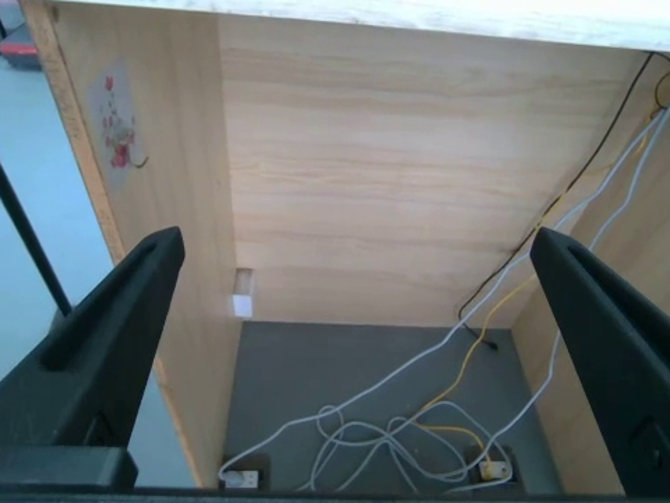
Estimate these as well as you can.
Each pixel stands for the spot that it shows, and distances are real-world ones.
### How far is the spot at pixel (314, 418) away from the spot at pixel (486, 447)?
approx. 40.4 cm

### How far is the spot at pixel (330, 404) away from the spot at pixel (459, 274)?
approx. 44.5 cm

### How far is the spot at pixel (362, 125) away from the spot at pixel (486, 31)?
approx. 60.5 cm

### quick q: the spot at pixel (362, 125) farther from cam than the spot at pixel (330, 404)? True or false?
false

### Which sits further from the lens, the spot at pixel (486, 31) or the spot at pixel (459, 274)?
the spot at pixel (459, 274)

